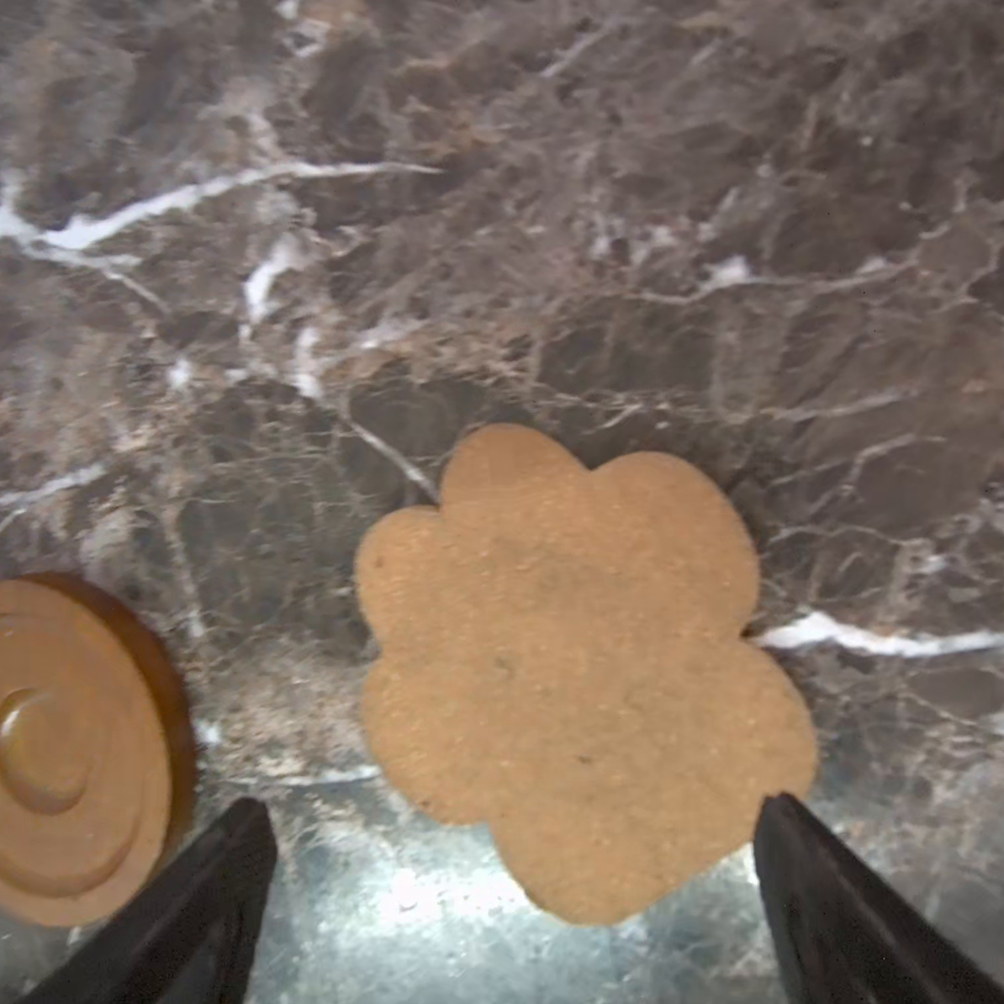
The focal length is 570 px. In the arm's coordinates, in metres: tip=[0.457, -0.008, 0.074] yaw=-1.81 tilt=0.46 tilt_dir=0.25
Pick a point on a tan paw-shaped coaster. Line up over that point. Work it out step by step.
Tan paw-shaped coaster: at (578, 712)
Going straight down, the gripper lands at: (553, 691)
Error right in the picture: about 0.007 m
Error up in the picture: about -0.006 m
Picture right, in the arm's axes = (cos(yaw), sin(yaw)) = (cos(-1.81), sin(-1.81)) = (-0.237, -0.972)
Picture up, in the arm's axes = (-sin(yaw), cos(yaw)) = (0.972, -0.237)
Move = error right * picture right + error up * picture up = 0.007 * (-0.237, -0.972) + (-0.006) * (0.972, -0.237) = (-0.007, -0.005) m
New position = tip + move = (0.457, -0.008) + (-0.007, -0.005) = (0.450, -0.013) m
Distance to move = sqrt((-0.007)^2 + (-0.005)^2) = 0.009 m
Already lined up (within 0.02 m)? 0.009 < 0.02, so yes
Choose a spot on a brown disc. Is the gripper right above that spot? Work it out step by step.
Brown disc: at (46, 723)
Going straight down, the gripper lands at: (553, 691)
Error right in the picture: about -0.169 m
Error up in the picture: about -0.024 m
Picture right, in the arm's axes = (cos(yaw), sin(yaw)) = (cos(-1.81), sin(-1.81)) = (-0.237, -0.972)
Picture up, in the arm's axes = (-sin(yaw), cos(yaw)) = (0.972, -0.237)
Move = error right * picture right + error up * picture up = -0.169 * (-0.237, -0.972) + (-0.024) * (0.972, -0.237) = (0.017, 0.170) m
New position = tip + move = (0.457, -0.008) + (0.017, 0.170) = (0.474, 0.162) m
Distance to move = sqrt(0.017^2 + 0.170^2) = 0.171 m
Lined up (within 0.02 m)? 0.171 >= 0.02, so no
